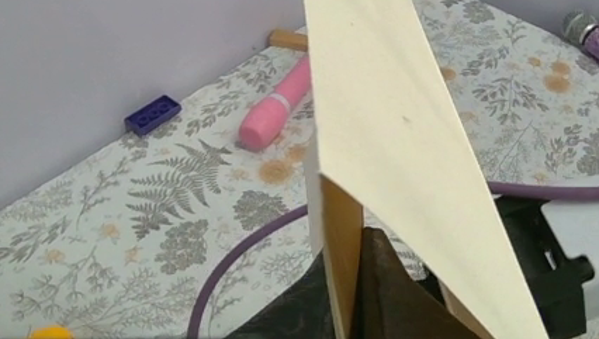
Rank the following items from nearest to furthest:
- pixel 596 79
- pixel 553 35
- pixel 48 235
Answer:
pixel 48 235 → pixel 596 79 → pixel 553 35

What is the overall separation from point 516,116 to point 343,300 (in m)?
0.754

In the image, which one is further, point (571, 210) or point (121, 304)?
point (121, 304)

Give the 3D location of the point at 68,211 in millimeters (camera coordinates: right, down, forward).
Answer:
(-251, 46, 694)

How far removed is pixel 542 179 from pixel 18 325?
58.5 cm

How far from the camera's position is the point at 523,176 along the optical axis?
71.3 cm

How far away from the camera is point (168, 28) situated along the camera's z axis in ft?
2.444

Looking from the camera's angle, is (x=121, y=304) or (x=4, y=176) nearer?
(x=121, y=304)

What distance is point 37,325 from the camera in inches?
23.65

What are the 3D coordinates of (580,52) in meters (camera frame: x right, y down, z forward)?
(0.431, -0.179, 0.883)

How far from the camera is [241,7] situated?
0.819m

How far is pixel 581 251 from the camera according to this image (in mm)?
286

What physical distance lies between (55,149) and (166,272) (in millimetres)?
204

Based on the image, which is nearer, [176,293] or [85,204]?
[176,293]

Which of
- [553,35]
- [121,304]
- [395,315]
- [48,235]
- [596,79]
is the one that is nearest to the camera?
[395,315]

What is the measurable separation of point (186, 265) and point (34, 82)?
24.4 cm

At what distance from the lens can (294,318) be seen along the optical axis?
0.290 ft

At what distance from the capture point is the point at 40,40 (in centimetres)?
62.9

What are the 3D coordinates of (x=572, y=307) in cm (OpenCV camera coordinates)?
(13.4, 6.8, 28.2)

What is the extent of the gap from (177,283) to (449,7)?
24.59 inches

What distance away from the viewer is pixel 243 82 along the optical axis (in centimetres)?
84.1

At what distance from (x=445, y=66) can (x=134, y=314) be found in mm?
534

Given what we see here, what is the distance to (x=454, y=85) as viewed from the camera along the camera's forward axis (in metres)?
0.834
